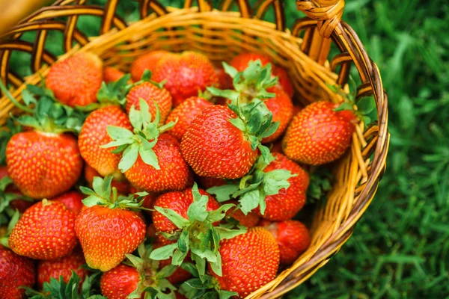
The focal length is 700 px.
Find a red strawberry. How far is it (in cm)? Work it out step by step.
Position in the image: (150, 153)
Edge pixels: (129, 111), (173, 189)
Size in the image = sqrt((173 - 129)^2 + (189 - 111)^2) = 90 px
Physical size: about 4.7 cm
Depth = focal length * physical size / size in the image = 700 * 4.7 / 90 = 36.6 cm
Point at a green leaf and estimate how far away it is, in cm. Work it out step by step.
Position in the image: (173, 217)
Edge pixels: (154, 206), (188, 225)
Size in the image = sqrt((188 - 154)^2 + (225 - 206)^2) = 39 px
Physical size: about 1.9 cm
Depth = focal length * physical size / size in the image = 700 * 1.9 / 39 = 34.1 cm
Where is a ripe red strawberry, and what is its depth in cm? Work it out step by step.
Position in the image: (217, 145)
Edge pixels: (195, 118), (242, 176)
Size in the image = sqrt((242 - 195)^2 + (176 - 118)^2) = 75 px
Physical size: about 3.8 cm
Depth = focal length * physical size / size in the image = 700 * 3.8 / 75 = 35.5 cm
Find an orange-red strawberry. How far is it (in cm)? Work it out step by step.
Position in the image: (191, 227)
Edge pixels: (168, 193), (219, 271)
Size in the image = sqrt((219 - 168)^2 + (271 - 193)^2) = 93 px
Physical size: about 4.7 cm
Depth = focal length * physical size / size in the image = 700 * 4.7 / 93 = 35.4 cm
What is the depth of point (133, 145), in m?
0.362
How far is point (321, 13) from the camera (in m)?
0.356
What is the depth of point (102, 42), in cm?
42.5
